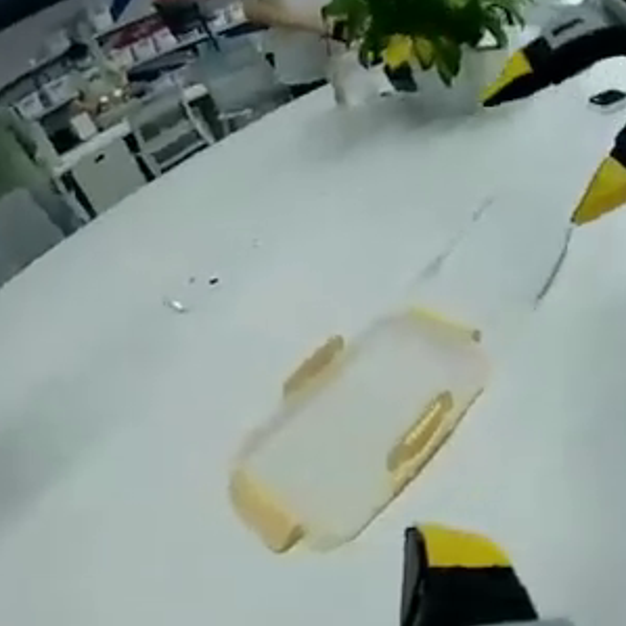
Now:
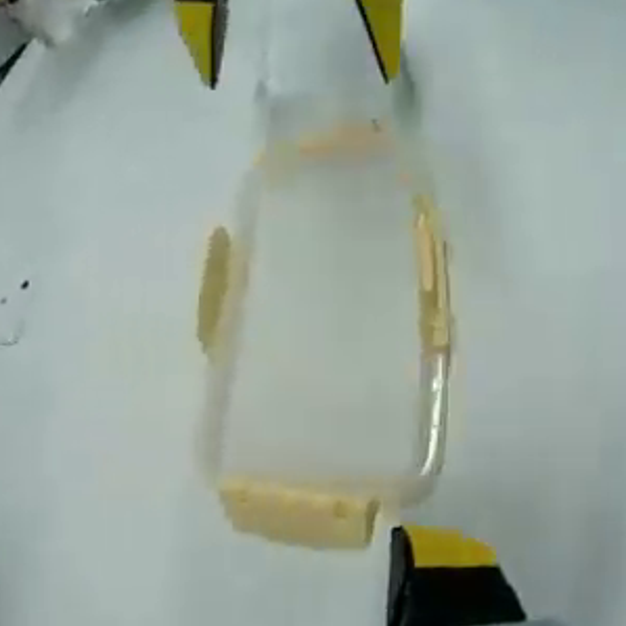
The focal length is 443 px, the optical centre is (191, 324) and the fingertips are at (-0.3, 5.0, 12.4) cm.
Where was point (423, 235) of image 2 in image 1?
[431, 416]
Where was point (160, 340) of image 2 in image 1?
[266, 372]
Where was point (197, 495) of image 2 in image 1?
[220, 476]
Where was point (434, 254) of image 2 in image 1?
[431, 429]
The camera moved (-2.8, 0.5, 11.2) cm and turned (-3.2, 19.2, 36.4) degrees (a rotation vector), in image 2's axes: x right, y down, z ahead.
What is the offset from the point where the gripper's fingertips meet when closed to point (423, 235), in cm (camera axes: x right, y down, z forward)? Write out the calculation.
Match in image 1: (431, 416)
Lens distortion: too large to triangulate
Estimated depth ~ 16.9 cm
Right of the camera ~ 10.0 cm
Down from the camera ~ -3.8 cm
Offset = (right, down, depth) - fingertips = (10.0, -3.8, 16.9) - (-0.3, 5.0, 12.4) = (10.3, -8.8, 4.5) cm
Is that point where the fingertips would close? no
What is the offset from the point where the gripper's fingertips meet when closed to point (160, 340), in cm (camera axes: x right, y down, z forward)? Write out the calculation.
Match in image 1: (266, 372)
Lens distortion: too large to triangulate
Estimated depth ~ 24.9 cm
Right of the camera = (x - centre x) * depth / focal length = (160 - 191) * 24.9 / 443 = -1.7 cm
Down from the camera = (y - centre y) * depth / focal length = (340 - 324) * 24.9 / 443 = 0.9 cm
Offset = (right, down, depth) - fingertips = (-1.7, 0.9, 24.9) - (-0.3, 5.0, 12.4) = (-1.4, -4.1, 12.5) cm
Is that point where the fingertips would close? no
